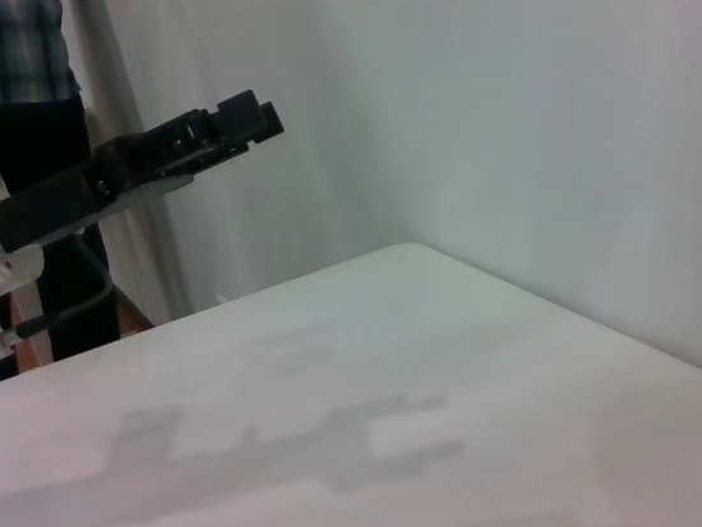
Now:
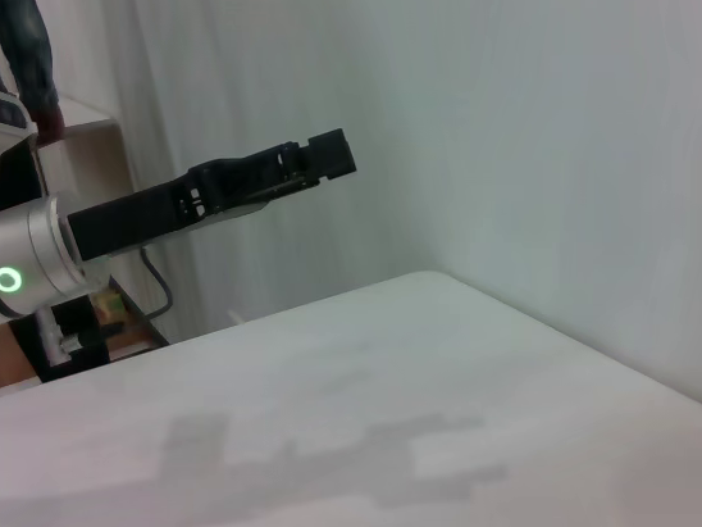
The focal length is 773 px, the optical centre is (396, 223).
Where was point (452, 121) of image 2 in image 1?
[421, 92]
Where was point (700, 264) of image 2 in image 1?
[668, 222]
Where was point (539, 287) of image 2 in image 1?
[515, 254]
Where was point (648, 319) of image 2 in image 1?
[622, 279]
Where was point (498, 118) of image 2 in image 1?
[466, 87]
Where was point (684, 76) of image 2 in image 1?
[644, 35]
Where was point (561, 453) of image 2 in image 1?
[541, 414]
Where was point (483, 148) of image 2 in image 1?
[452, 118]
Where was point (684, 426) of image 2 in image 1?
[660, 381]
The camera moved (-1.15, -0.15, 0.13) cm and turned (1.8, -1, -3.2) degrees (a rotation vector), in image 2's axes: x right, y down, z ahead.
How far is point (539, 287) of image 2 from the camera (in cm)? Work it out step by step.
Match in image 1: (515, 254)
Lens distortion: small
Corrected for the turn = (515, 254) rotated by (-1.8, 1, 3.2) degrees = (526, 285)
Shift in x = 526 − 539 = -13 px
Pixels from centre = 526 − 396 = 130 px
Depth = (focal length × move right − pixels from centre × move ahead) ÷ shift = (773 × (-1.15) − 130 × 0.13) ÷ (-13) = (-888.95 − 16.9) ÷ (-13) = -905.85 ÷ (-13) = 69.7 cm
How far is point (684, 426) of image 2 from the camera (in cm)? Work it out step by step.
Match in image 1: (660, 381)
Lens distortion: small
Corrected for the turn = (660, 381) rotated by (-1.8, 1, 3.2) degrees = (667, 423)
Shift in x = 667 − 684 = -17 px
Pixels from centre = 667 − 396 = 271 px
Depth = (focal length × move right − pixels from centre × move ahead) ÷ shift = (773 × (-1.15) − 271 × 0.13) ÷ (-17) = (-888.95 − 35.23) ÷ (-17) = -924.18 ÷ (-17) = 54.4 cm
